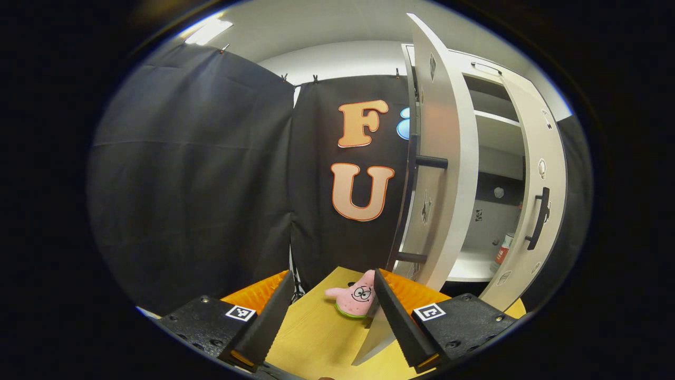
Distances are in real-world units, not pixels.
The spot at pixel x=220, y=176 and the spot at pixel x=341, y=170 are 55.7 centimetres apart.
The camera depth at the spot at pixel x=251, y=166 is 68.5 centimetres.
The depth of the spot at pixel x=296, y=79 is 91.6 centimetres.
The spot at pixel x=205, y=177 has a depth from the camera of 48.4 centimetres.
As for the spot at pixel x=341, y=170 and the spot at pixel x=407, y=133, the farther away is the spot at pixel x=341, y=170.
